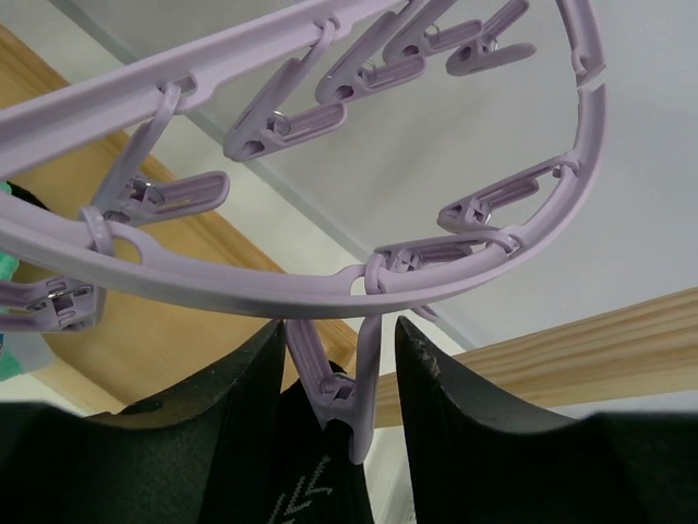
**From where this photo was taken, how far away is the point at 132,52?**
~583 mm

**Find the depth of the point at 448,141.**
~505 mm

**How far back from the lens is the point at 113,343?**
~435 mm

